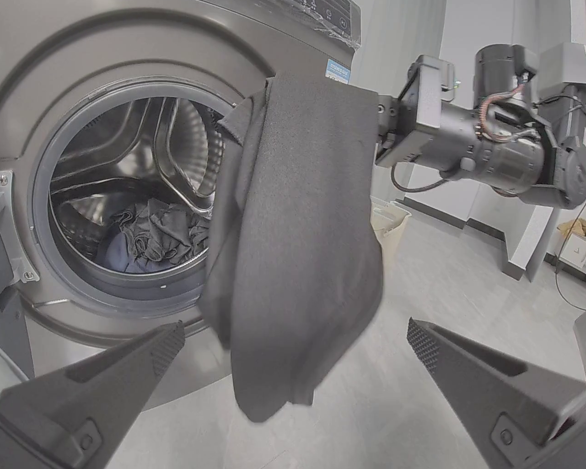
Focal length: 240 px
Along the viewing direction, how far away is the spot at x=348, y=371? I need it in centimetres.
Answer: About 63.1 centimetres.
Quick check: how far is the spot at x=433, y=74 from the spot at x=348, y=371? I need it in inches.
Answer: About 28.2 inches.
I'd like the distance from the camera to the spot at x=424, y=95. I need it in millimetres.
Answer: About 126 millimetres.
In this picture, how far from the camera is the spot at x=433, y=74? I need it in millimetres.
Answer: About 123 millimetres.
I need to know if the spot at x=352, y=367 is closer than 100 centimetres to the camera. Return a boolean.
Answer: True
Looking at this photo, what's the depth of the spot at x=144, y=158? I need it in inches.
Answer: About 17.6 inches.
